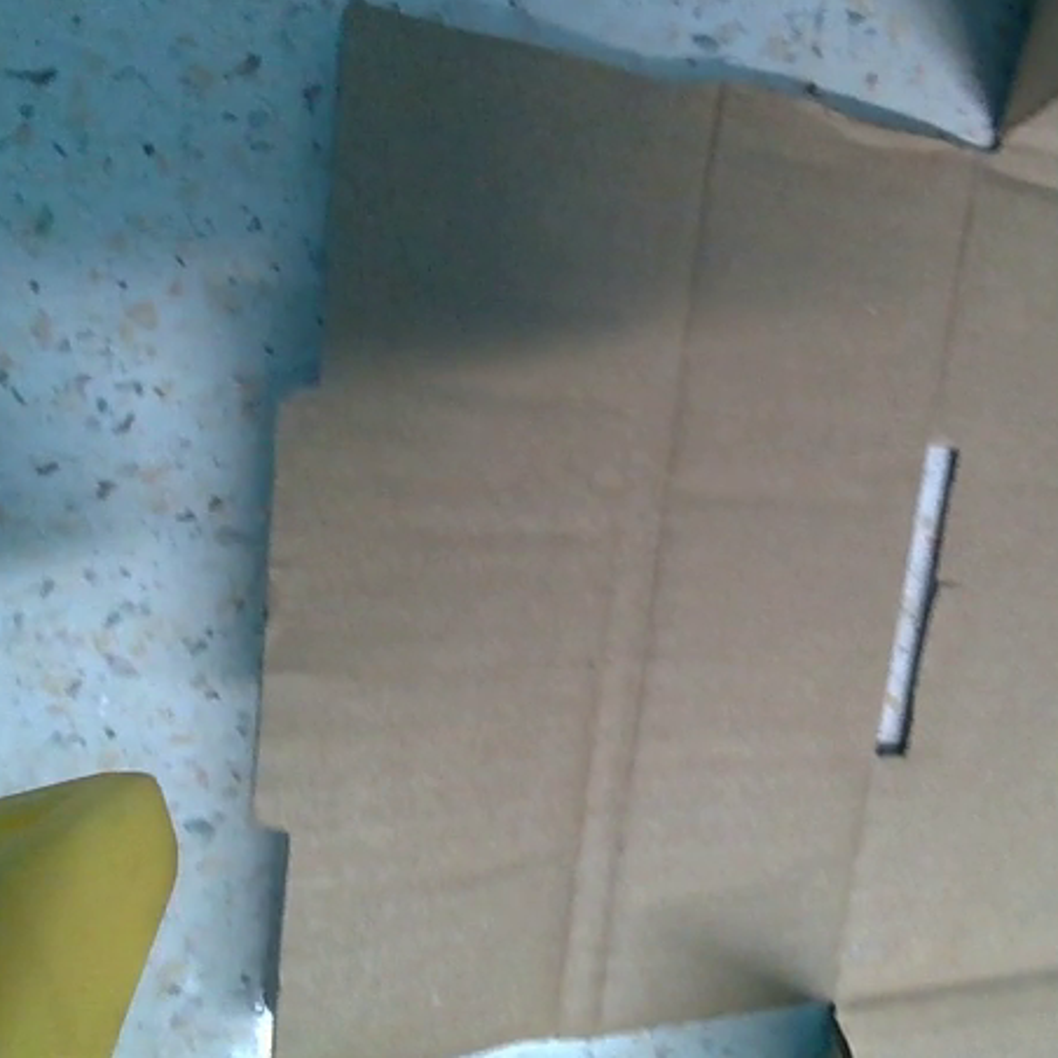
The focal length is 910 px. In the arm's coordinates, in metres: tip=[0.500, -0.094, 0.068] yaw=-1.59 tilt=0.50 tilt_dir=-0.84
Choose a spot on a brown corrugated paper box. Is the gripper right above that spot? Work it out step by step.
Brown corrugated paper box: at (661, 331)
Spot straight below the gripper: (496, 672)
Gap right in the picture: about 0.026 m
Gap up in the picture: about 0.053 m
Picture right, in the arm's axes = (cos(yaw), sin(yaw)) = (cos(-1.59), sin(-1.59)) = (-0.019, -1.000)
Picture up, in the arm's axes = (-sin(yaw), cos(yaw)) = (1.000, -0.019)
Move = gap right * picture right + gap up * picture up = 0.026 * (-0.019, -1.000) + 0.053 * (1.000, -0.019) = (0.053, -0.027) m
Goal = tip + move = (0.500, -0.094) + (0.053, -0.027) = (0.553, -0.121) m
Distance to move = sqrt(0.053^2 + (-0.027)^2) = 0.059 m
Lined up (within 0.02 m)? 0.059 >= 0.02, so no
